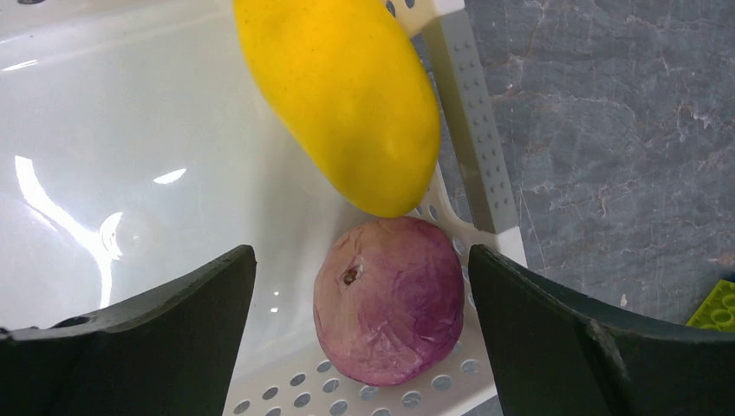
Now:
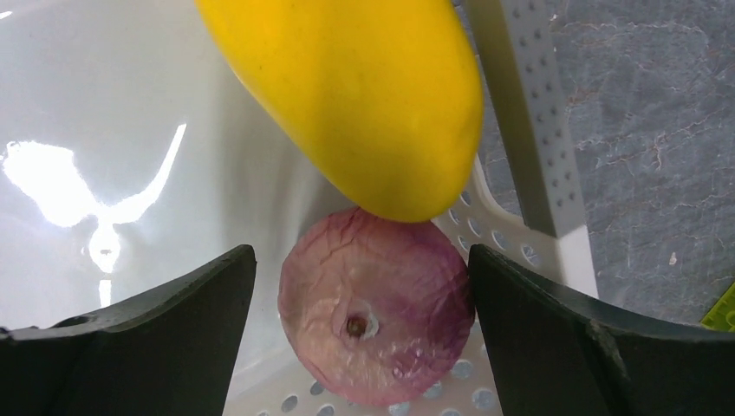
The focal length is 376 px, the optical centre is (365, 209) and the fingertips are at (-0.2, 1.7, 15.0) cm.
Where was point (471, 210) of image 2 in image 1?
[438, 223]
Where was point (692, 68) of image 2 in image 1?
[624, 136]
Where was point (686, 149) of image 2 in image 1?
[626, 202]
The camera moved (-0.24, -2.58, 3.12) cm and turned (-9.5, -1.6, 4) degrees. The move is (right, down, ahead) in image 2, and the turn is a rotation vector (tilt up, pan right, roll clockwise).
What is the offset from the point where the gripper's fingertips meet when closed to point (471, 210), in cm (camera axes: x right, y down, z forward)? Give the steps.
Match in image 1: (438, 223)
Lens distortion: small
Corrected for the turn = (438, 223) rotated by (9.5, 1.6, -4) degrees = (448, 155)
Parallax in y = 155 − 210 = -55 px
Pixels from centre = 155 − 209 = -54 px
Depth = (focal length × move down − pixels from centre × move ahead) / parallax = (376 × (-2.58) − (-54) × 3.12) / (-55) = (-970.08 − (-168.48)) / (-55) = -801.6 / (-55) = 14.6 cm
Right of the camera = (x − centre x) × depth / focal length = (471 − 365) × 14.6 / 376 = 4.1 cm
Down from the camera = (y − centre y) × depth / focal length = (210 − 209) × 14.6 / 376 = 0.0 cm
Offset = (right, down, depth) − fingertips = (4.1, 0.0, 14.6) − (-0.2, 1.7, 15.0) = (4.3, -1.7, -0.4) cm
Between the fingers? maybe
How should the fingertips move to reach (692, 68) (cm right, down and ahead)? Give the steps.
Match in image 1: (624, 136)
Lens distortion: small
Corrected for the turn = (624, 136) rotated by (9.5, 1.6, -4) degrees = (646, 46)
Parallax in x = 646 − 692 = -46 px
Pixels from centre = 646 − 365 = 281 px
Depth = (focal length × move right − pixels from centre × move ahead) / parallax = (376 × (-0.24) − 281 × 3.12) / (-46) = (-90.24 − 876.72) / (-46) = -966.96 / (-46) = 21.0 cm
Right of the camera = (x − centre x) × depth / focal length = (692 − 365) × 21.0 / 376 = 18.3 cm
Down from the camera = (y − centre y) × depth / focal length = (68 − 209) × 21.0 / 376 = -7.9 cm
Offset = (right, down, depth) − fingertips = (18.3, -7.9, 21.0) − (-0.2, 1.7, 15.0) = (18.5, -9.6, 6.0) cm
Between the fingers? no
